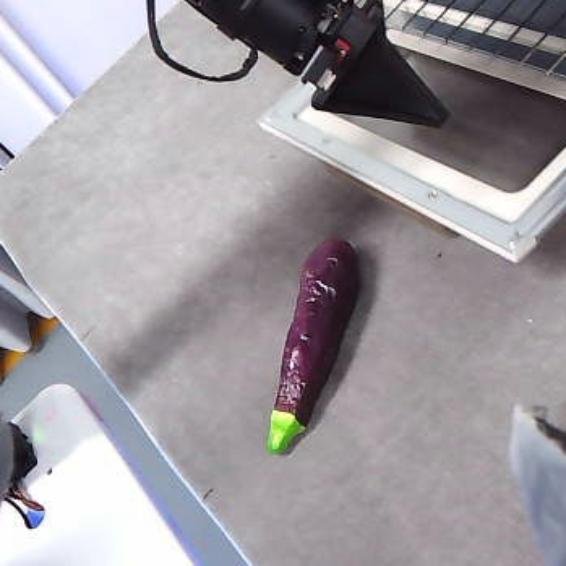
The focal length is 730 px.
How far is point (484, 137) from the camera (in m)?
0.601
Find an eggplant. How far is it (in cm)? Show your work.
Position in the image: (315, 318)
Edges: (289, 448), (341, 241)
Span in the image = sqrt((341 - 289)^2 + (448 - 241)^2) = 213 px
Real span ≈ 16.2 cm
Distance from the camera = focal length * real span / span in the image = 730 * 16.2 / 213 = 55.5 cm
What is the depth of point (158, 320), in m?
0.653
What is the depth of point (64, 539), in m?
0.568
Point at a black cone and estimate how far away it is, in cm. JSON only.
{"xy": [398, 90], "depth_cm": 46.8}
